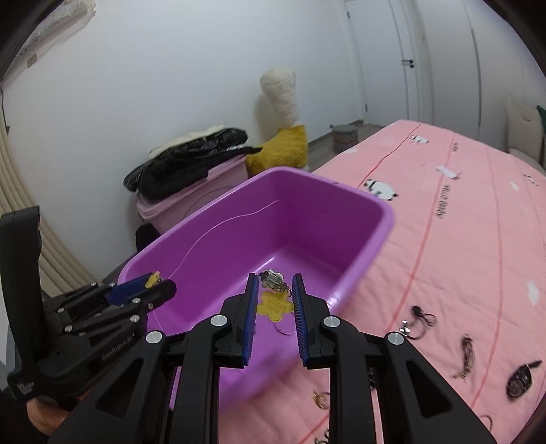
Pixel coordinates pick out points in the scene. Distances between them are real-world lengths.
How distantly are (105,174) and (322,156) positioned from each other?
6.215ft

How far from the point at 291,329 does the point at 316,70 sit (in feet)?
8.018

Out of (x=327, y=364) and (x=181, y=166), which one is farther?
(x=181, y=166)

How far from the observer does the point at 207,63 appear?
1.121m

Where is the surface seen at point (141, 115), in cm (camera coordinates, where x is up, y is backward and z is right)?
(78.4, -103.0, -88.6)

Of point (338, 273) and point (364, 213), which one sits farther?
point (338, 273)

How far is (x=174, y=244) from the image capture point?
30.4 centimetres

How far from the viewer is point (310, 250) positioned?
0.447 meters

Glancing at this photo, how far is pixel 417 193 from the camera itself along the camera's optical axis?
0.524 metres

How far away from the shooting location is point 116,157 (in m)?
1.043

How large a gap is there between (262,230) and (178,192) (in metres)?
0.714

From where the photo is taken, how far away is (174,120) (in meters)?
1.195

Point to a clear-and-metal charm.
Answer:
(272, 281)

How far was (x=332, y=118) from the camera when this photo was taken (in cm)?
223.7

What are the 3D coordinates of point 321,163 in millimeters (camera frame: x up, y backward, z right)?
(648, -1838, 435)

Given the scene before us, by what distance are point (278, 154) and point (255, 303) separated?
1.478m

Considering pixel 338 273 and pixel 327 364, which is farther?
pixel 338 273

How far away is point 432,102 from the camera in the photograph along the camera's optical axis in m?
1.289
